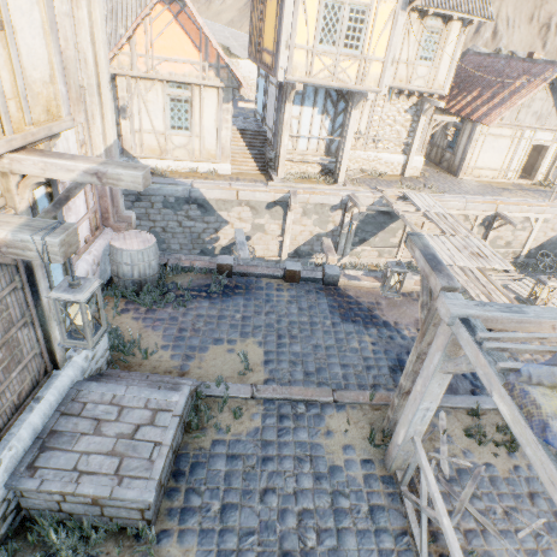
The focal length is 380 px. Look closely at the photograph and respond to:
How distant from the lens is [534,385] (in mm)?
3146

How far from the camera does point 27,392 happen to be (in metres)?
4.95

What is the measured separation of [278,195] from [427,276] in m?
10.9

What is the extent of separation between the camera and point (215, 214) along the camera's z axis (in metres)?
15.3

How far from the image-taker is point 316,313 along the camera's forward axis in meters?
8.85

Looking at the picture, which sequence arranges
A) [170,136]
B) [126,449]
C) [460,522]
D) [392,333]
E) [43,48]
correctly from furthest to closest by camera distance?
[170,136] → [392,333] → [460,522] → [126,449] → [43,48]

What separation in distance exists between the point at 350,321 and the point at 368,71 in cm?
966

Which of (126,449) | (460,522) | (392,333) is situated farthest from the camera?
(392,333)

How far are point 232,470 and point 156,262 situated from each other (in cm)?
488

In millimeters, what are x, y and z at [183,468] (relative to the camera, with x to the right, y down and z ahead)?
(-1315, 2658, 5502)

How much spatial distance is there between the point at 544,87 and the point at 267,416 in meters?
21.6

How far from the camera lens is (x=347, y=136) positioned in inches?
615

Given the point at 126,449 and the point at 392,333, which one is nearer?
the point at 126,449

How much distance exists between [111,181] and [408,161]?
1788 centimetres

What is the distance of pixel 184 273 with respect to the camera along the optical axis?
31.6 feet

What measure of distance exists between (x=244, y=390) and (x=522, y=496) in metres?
4.57

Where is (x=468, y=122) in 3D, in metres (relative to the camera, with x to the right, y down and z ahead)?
(10.01, -8.22, 19.58)

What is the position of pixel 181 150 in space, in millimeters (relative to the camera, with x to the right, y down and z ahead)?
(-3861, -5118, 15640)

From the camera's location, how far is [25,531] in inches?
186

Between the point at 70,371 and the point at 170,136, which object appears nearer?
the point at 70,371

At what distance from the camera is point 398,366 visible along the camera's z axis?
25.1 ft

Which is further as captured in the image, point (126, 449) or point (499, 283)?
point (499, 283)

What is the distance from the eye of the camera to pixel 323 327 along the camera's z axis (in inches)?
332
